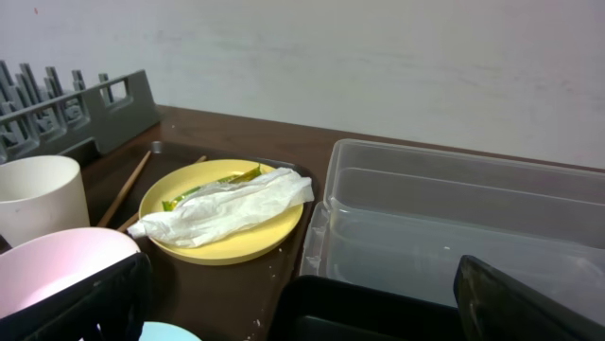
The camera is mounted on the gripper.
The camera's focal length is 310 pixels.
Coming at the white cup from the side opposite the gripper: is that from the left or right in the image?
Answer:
left
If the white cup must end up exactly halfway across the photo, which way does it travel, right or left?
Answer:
right
